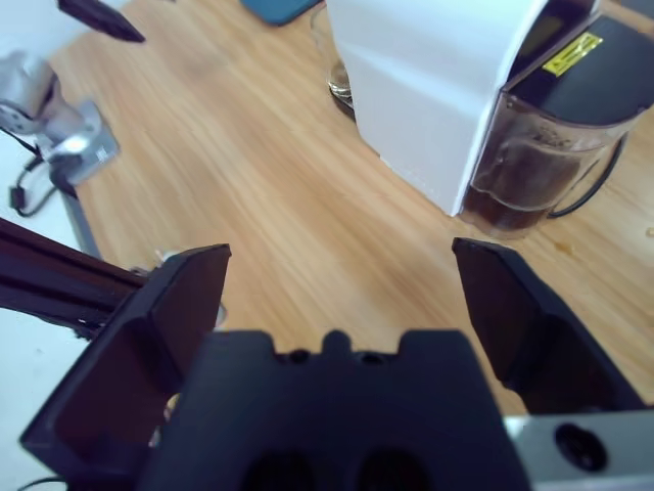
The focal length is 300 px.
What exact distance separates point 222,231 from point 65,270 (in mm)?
187

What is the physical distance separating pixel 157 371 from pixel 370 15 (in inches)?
11.47

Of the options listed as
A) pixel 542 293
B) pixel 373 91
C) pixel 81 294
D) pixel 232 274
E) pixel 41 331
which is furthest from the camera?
pixel 41 331

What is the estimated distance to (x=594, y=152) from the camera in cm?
19.9

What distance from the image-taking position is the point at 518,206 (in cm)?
27.1

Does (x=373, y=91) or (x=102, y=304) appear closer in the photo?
(x=102, y=304)

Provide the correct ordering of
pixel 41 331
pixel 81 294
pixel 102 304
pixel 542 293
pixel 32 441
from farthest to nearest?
1. pixel 41 331
2. pixel 102 304
3. pixel 81 294
4. pixel 542 293
5. pixel 32 441

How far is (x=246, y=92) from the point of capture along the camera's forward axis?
50.3cm

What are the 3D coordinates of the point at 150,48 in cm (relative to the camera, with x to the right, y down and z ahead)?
(-37.9, -43.4, 61.2)

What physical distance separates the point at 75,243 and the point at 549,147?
1.949ft

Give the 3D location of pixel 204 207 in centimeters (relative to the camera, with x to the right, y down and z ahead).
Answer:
(-18.5, -7.5, 42.9)

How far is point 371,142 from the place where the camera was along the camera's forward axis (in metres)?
0.399

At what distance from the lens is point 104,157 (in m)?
0.499

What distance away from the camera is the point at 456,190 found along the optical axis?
11.98 inches

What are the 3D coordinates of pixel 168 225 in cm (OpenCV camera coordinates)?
(-23.7, -4.9, 43.0)

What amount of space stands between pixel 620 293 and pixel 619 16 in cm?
42.0

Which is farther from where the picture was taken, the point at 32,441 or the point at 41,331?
the point at 41,331

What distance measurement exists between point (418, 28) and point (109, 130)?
56.4 cm

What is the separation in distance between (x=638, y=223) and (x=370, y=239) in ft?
0.917

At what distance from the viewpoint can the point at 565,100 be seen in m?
0.183

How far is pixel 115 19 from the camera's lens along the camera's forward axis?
29.9 centimetres

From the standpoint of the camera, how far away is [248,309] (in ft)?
1.178

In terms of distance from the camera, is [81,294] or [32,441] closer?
[32,441]
